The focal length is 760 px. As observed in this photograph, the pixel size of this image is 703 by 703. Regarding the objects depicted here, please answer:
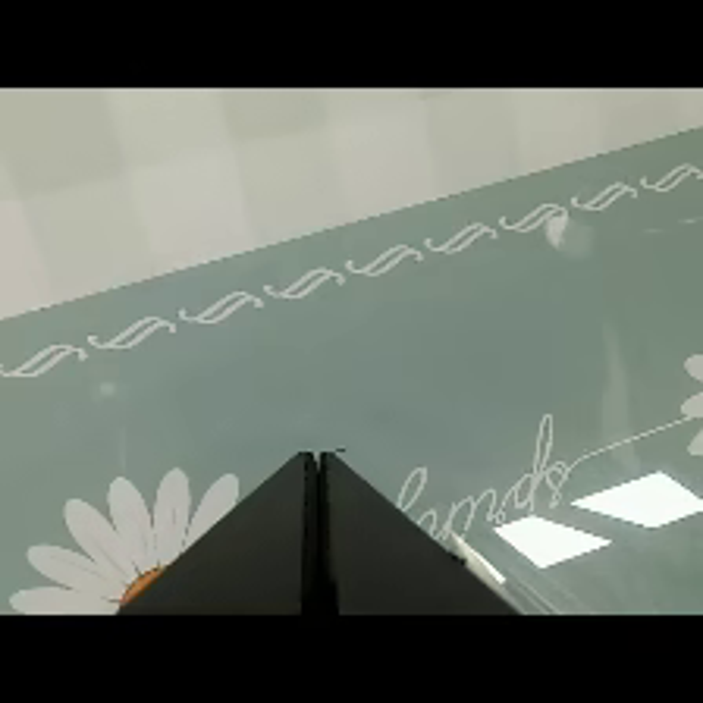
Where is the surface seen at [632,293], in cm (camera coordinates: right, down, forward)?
(13.9, -3.2, 34.3)

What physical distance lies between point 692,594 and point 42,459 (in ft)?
1.048

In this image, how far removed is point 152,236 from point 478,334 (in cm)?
14.2

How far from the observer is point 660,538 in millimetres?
371

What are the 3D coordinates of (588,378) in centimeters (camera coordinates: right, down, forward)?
(11.9, 0.7, 34.4)

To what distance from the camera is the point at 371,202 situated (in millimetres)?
303

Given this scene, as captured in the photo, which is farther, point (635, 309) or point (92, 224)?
point (635, 309)

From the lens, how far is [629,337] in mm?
346

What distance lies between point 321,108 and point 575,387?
0.167m

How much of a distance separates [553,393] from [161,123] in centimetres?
20.3

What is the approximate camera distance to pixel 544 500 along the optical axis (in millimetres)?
349

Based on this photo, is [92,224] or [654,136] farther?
[654,136]

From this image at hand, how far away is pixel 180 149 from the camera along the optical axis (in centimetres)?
27.9

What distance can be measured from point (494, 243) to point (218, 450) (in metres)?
0.144

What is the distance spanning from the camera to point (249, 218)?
0.291 m

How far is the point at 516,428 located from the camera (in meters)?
0.339

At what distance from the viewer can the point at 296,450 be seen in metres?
0.313

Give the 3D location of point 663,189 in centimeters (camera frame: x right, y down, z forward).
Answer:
(15.1, -7.8, 33.8)

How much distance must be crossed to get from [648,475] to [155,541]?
23.2 cm

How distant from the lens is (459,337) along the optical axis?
324 mm
